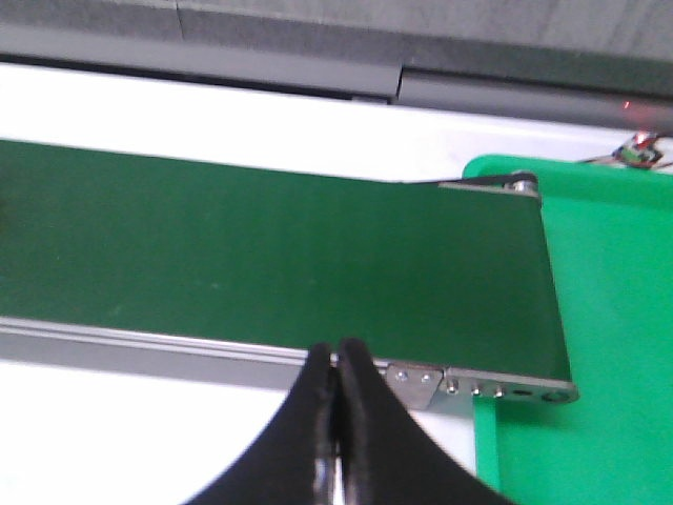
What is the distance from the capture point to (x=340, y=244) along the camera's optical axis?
35.8cm

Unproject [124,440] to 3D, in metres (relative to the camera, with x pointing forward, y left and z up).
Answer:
(0.344, 0.137, -0.132)

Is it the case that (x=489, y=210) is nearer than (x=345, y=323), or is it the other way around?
(x=345, y=323)

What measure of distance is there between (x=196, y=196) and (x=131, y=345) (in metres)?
0.113

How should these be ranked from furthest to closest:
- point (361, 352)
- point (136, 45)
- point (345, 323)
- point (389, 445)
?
point (136, 45), point (345, 323), point (361, 352), point (389, 445)

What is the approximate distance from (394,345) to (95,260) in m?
0.201

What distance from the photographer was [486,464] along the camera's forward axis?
319 millimetres

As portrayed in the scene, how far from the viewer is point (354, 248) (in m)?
0.356

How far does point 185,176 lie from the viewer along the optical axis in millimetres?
387

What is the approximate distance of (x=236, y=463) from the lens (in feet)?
0.229

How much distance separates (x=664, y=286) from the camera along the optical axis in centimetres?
43.6

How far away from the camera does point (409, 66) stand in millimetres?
532

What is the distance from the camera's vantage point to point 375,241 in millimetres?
361

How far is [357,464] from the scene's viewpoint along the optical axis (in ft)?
0.235

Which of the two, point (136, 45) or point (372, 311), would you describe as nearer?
point (372, 311)

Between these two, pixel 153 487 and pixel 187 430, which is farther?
pixel 187 430

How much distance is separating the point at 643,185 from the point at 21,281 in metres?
0.499

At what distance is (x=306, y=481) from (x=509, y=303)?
0.298m

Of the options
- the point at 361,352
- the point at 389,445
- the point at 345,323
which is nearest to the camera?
the point at 389,445

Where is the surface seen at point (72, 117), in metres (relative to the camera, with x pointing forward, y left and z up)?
(0.516, 0.258, 0.121)

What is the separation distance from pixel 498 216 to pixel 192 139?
0.984 feet

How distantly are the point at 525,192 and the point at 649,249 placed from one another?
150 mm

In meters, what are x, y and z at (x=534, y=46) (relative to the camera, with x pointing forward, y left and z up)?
(0.479, -0.185, 0.177)
